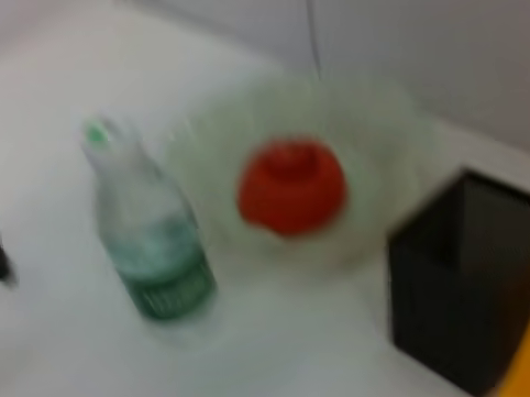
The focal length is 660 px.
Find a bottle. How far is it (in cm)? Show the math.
Position in the image: (146, 225)
Edge pixels: (100, 237), (183, 196)
Span in pixels = sqrt((183 - 100)^2 + (237 - 196)^2) = 93 px
Physical span: about 5.7 cm
Depth = focal length * physical span / span in pixels = 660 * 5.7 / 93 = 40.5 cm
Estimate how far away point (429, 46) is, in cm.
55.5
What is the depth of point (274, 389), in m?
0.440
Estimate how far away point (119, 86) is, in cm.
78.1
